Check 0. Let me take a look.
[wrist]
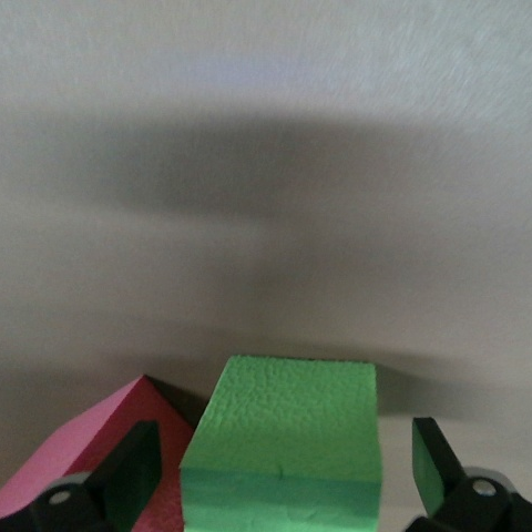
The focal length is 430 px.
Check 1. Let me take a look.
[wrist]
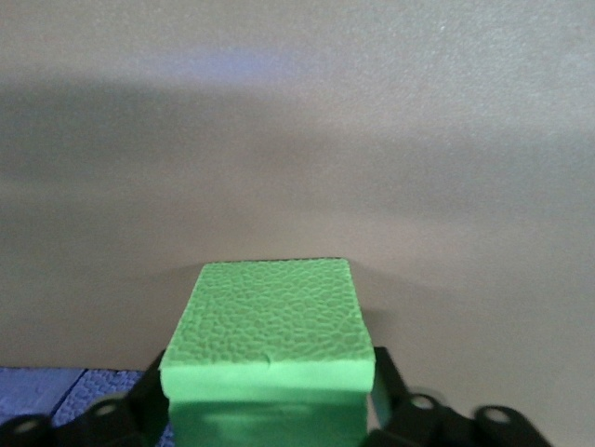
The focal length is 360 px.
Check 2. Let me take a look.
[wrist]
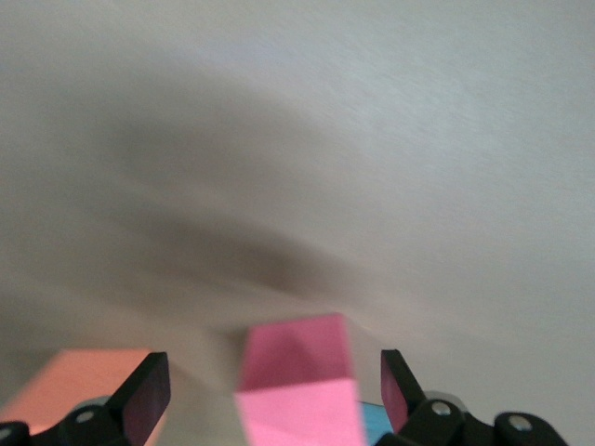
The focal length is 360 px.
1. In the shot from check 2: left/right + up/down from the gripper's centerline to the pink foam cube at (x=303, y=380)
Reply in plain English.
Shift it 0.013 m to the right and 0.017 m down.
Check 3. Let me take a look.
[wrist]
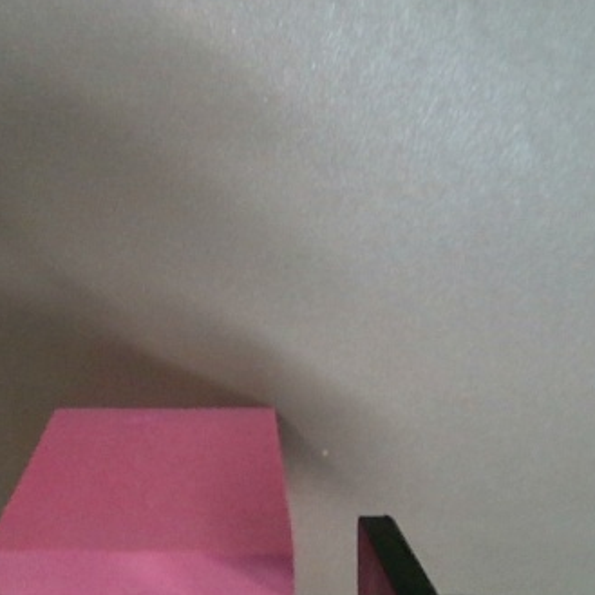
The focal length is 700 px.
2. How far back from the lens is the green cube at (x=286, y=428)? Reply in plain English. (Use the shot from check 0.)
Somewhere near 0.132 m.
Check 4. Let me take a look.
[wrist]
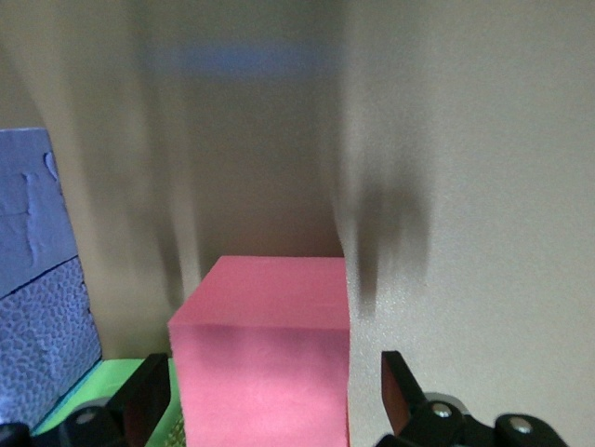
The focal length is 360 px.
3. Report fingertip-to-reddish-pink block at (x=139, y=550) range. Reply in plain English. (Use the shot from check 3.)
It's 0.039 m.
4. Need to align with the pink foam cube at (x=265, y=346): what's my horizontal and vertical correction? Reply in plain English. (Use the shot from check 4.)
Roughly 0.001 m to the left and 0.026 m up.
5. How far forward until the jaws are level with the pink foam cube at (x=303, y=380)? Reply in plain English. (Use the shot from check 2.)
Roughly 0.009 m.
